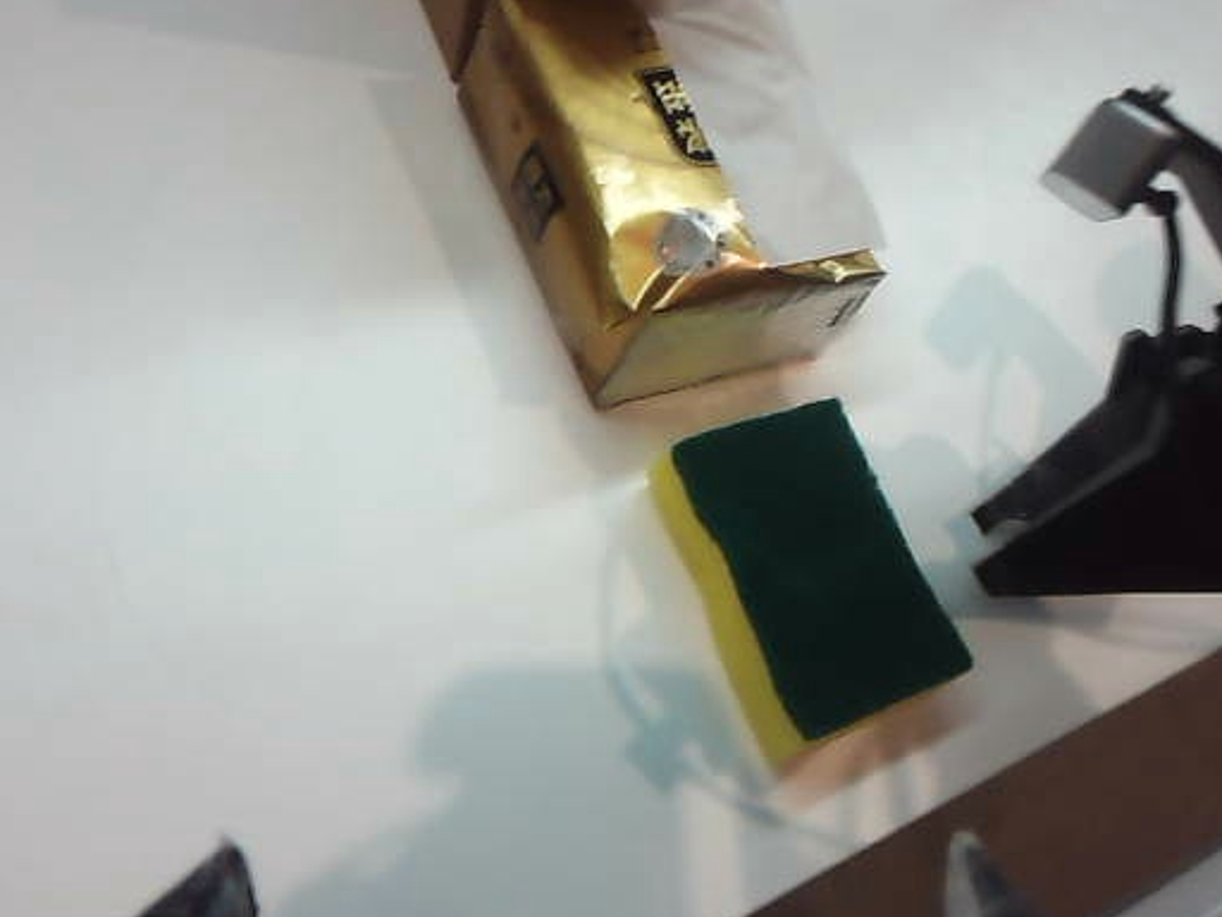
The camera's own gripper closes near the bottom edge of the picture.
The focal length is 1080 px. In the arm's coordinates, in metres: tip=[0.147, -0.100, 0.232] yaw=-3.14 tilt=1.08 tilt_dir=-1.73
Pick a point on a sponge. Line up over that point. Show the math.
Sponge: pixel (815, 571)
Spot straight below the gripper: below the image
Error right in the image ≈ 0.104 m
Error up in the image ≈ 0.129 m
Image right, in the arm's axes = (cos(yaw), sin(yaw)) = (cos(-3.14), sin(-3.14)) = (-1.000, -0.002)
Image up, in the arm's axes = (-sin(yaw), cos(yaw)) = (0.002, -1.000)
Move = error right · image right + error up · image up = 0.104 · (-1.000, -0.002) + 0.129 · (0.002, -1.000) = (-0.104, -0.129) m
Goal = tip + move = (0.147, -0.100) + (-0.104, -0.129) = (0.043, -0.229) m
Length of the move = √((-0.104)² + (-0.129)²) = 0.166 m
Already lined up (within 0.02 m)? 0.166 ≥ 0.02, so no
